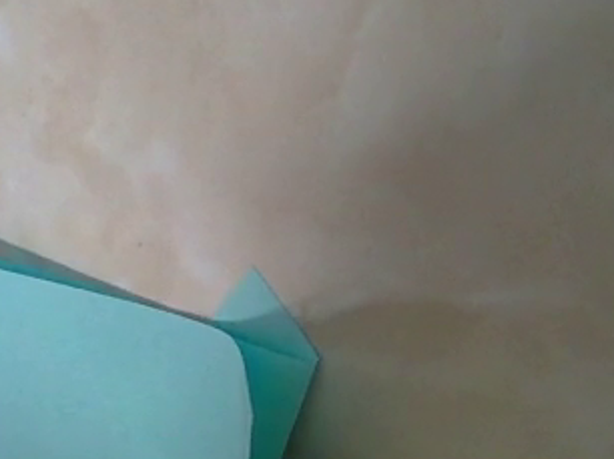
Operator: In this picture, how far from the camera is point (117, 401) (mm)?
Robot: 113
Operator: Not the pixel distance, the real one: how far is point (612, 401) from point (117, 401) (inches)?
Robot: 3
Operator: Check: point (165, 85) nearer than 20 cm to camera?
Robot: Yes.
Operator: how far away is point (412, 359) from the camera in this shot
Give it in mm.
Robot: 77
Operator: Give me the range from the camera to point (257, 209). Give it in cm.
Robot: 8
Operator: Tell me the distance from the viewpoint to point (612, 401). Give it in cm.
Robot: 6
